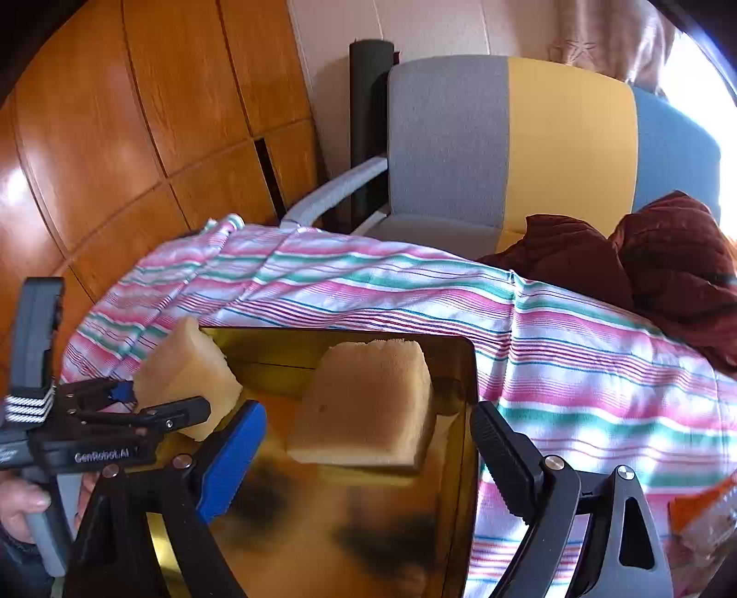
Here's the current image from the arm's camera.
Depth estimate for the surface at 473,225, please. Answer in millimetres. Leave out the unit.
761

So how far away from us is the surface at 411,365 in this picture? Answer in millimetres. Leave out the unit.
157

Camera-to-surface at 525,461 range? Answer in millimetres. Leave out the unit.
71

